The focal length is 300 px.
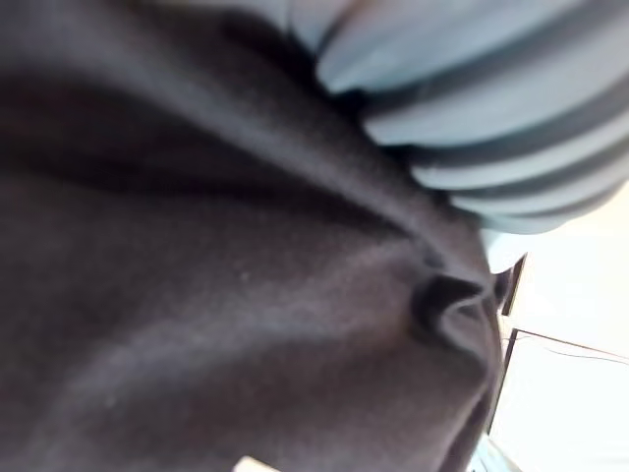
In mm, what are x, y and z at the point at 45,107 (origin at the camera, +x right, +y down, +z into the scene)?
(-50, -25, 53)

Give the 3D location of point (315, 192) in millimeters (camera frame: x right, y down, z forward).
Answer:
(-1, -11, 64)

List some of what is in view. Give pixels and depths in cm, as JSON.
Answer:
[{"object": "black cloth", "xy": [247, 296], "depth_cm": 5.8}]

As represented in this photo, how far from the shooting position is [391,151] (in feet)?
0.211

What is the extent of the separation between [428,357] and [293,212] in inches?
2.05

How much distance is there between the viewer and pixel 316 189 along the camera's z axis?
6.3cm

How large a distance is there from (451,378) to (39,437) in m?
0.083

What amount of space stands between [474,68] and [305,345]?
58 millimetres

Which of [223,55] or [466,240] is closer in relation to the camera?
[223,55]

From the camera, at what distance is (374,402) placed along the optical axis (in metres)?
0.068

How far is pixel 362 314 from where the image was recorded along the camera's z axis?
70 mm

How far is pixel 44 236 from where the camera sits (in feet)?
0.165

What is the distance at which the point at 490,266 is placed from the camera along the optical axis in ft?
0.267

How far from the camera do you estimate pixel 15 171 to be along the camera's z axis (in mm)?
51

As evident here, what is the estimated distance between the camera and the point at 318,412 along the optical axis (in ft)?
0.205

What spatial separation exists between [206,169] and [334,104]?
2.9cm
